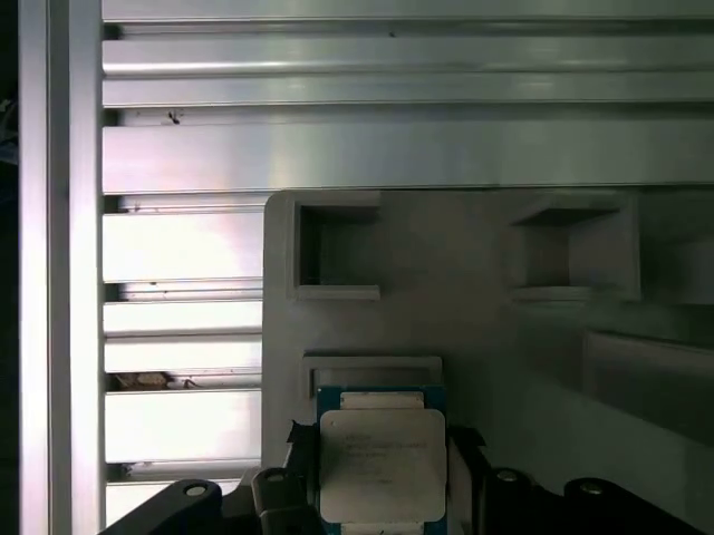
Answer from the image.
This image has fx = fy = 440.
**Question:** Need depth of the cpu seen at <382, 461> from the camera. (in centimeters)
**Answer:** Depth: 14.8 cm.

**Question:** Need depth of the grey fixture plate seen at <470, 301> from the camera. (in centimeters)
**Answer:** Depth: 19.3 cm.

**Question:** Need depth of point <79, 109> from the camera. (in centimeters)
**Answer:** Depth: 19.8 cm.

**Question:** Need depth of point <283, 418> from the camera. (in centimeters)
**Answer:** Depth: 18.9 cm.

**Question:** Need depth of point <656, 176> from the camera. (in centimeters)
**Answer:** Depth: 20.3 cm.

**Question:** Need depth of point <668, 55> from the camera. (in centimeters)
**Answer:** Depth: 20.6 cm.

